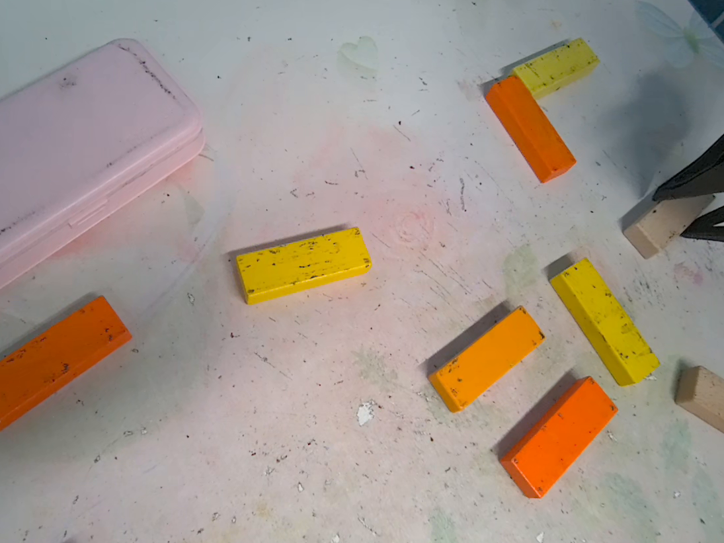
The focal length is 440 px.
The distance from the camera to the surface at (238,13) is 37.7 cm.
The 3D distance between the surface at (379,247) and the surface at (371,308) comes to 4.5 cm.
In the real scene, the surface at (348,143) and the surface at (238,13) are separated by 14.1 cm, point to point.
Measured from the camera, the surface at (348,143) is 35.8 cm away.
